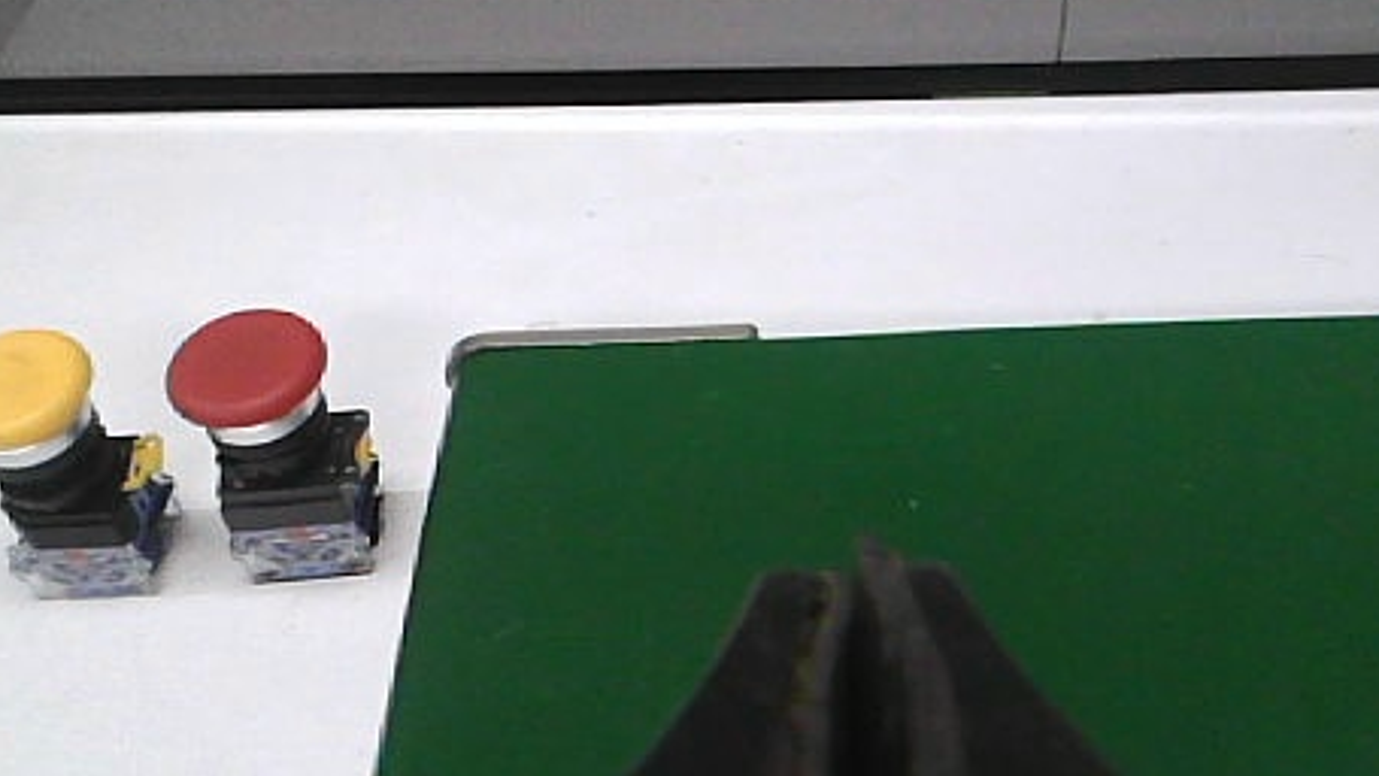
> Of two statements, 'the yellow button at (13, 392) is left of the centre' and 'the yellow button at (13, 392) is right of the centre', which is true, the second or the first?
the first
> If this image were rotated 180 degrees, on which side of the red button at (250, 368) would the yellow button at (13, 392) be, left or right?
right
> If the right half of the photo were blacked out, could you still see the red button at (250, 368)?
yes
